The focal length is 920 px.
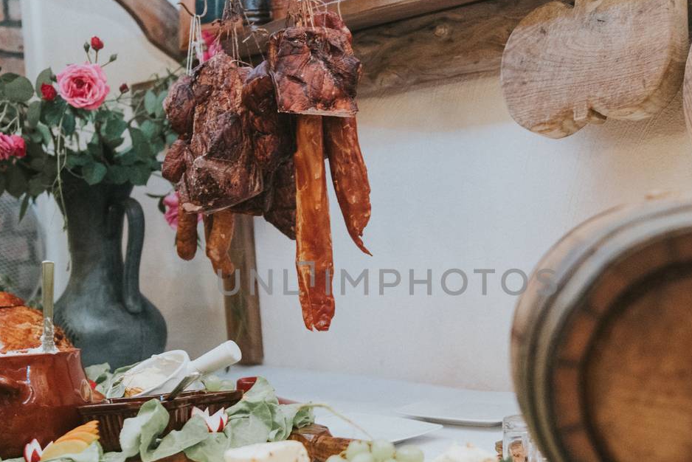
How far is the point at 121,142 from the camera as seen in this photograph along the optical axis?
191 centimetres

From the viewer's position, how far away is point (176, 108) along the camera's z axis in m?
1.37

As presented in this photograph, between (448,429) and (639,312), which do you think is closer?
(639,312)

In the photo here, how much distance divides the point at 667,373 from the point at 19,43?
2.63 metres

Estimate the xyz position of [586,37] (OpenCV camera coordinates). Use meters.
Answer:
(0.35, -0.28, 1.34)

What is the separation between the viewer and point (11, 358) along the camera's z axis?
1037mm

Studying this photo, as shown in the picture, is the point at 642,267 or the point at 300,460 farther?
the point at 300,460

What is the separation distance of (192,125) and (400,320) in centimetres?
73

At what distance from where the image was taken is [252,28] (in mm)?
1290

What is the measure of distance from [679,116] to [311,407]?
0.74 metres

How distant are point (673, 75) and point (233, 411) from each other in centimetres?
75

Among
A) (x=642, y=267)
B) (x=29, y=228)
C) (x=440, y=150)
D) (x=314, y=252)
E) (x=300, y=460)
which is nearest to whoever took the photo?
(x=642, y=267)

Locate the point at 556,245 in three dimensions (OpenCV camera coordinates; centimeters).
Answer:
(15, 1, 64)

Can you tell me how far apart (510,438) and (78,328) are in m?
1.07

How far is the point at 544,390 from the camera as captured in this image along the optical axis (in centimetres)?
55

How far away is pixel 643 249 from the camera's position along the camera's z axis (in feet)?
1.77

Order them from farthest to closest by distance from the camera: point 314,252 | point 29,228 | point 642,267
point 29,228 > point 314,252 > point 642,267

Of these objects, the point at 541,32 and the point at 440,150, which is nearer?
the point at 541,32

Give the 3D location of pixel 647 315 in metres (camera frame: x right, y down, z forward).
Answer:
(0.19, 0.05, 0.56)

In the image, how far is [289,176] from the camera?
1.39 meters

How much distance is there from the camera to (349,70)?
4.04 feet

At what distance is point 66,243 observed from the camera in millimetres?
2762

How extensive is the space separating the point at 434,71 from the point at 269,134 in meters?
0.53
